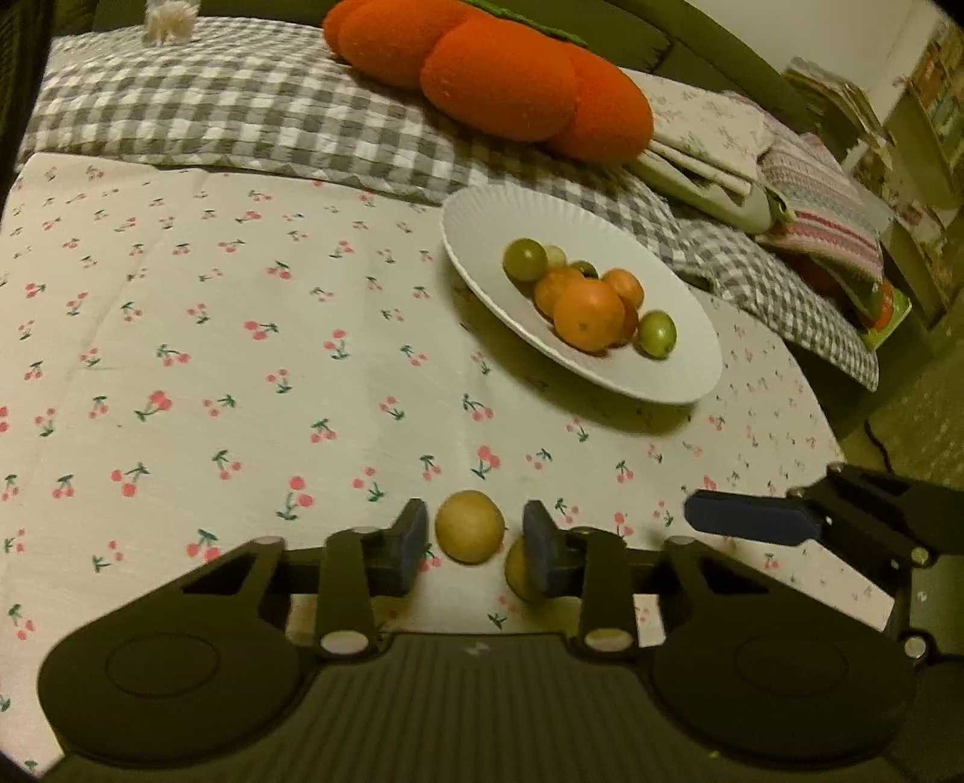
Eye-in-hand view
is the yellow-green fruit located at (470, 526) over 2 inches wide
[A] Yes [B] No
B
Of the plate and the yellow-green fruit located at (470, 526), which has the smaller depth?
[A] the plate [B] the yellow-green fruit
B
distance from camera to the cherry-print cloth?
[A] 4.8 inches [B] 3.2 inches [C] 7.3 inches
C
